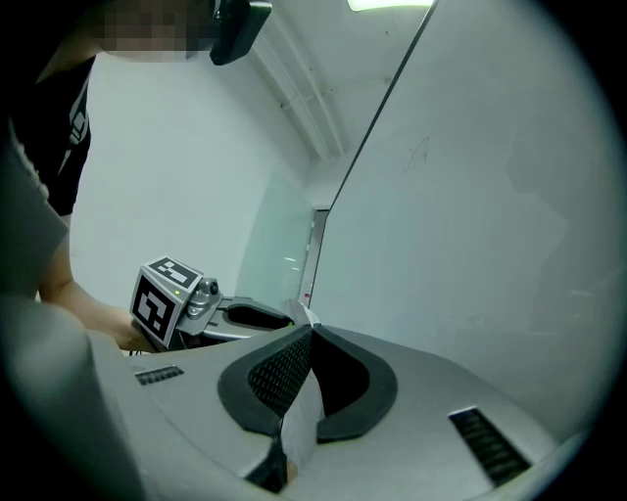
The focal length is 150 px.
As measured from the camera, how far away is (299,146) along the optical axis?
2018mm

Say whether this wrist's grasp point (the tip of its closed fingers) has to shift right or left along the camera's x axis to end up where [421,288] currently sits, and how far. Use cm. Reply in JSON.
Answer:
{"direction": "right", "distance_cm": 9.6}

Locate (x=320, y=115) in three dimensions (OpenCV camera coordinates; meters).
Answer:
(0.121, -1.939, 1.710)

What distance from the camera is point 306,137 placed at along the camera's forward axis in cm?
205.6

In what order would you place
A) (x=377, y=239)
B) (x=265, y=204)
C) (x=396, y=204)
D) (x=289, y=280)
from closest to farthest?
(x=396, y=204) → (x=377, y=239) → (x=265, y=204) → (x=289, y=280)

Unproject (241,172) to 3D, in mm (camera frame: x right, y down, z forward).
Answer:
(-666, -728, 1226)

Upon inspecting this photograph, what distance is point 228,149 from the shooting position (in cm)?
107.2

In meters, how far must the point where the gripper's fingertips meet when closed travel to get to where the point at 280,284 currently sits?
1.653

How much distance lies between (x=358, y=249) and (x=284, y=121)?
91.18 inches

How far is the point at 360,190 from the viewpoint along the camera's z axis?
13.14 inches

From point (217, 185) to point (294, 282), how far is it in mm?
1370

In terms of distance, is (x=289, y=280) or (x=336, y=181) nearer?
(x=289, y=280)

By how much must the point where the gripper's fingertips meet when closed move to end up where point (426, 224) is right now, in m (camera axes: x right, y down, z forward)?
(0.108, -0.076, 0.005)

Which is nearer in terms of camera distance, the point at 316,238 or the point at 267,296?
the point at 267,296

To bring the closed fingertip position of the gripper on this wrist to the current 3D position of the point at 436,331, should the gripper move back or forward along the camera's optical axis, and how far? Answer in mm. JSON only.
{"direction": "back", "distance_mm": 30}

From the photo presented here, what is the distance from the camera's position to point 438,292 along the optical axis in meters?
0.086

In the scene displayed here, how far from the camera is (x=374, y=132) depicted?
28.2cm

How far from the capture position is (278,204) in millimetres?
1618

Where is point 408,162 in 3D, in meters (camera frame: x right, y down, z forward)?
(0.118, -0.108, 0.150)

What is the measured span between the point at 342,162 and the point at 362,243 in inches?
94.29

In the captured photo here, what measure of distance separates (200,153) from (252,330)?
1.365 m

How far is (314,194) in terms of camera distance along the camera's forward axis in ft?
7.175

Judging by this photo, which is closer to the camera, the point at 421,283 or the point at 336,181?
the point at 421,283

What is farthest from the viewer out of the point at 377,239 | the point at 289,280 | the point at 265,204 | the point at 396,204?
the point at 289,280

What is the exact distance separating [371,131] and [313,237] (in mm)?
1811

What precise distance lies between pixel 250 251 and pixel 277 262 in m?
0.370

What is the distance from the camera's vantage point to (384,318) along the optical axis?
0.464 feet
